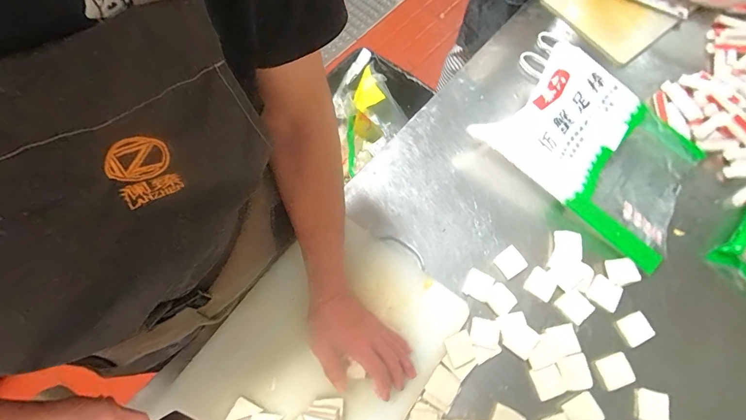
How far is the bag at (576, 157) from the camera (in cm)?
66.1
